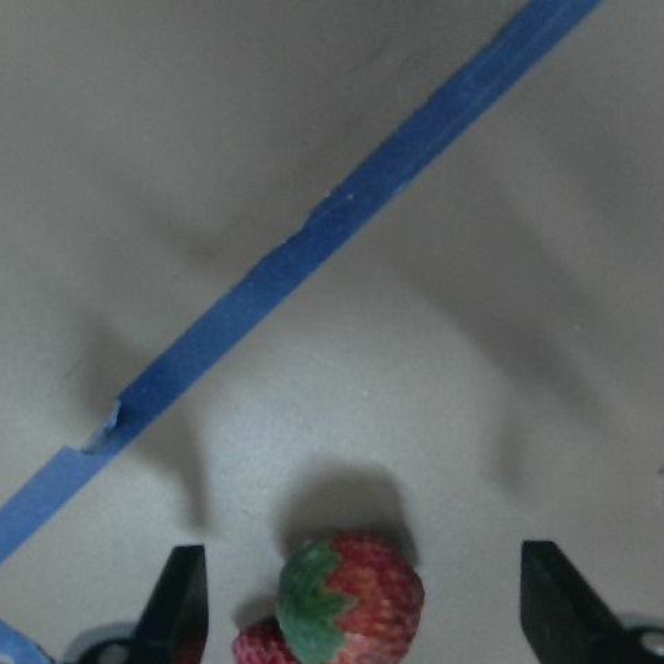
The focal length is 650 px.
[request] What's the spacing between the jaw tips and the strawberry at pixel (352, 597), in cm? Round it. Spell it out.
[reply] two centimetres
